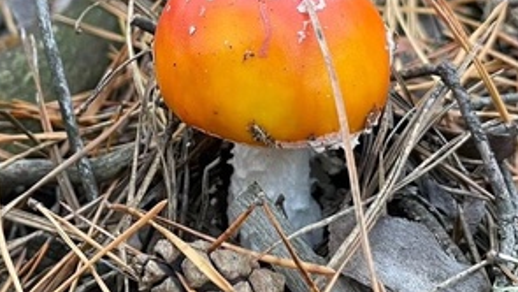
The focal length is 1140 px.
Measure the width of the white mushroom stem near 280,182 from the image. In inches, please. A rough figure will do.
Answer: 1 inch
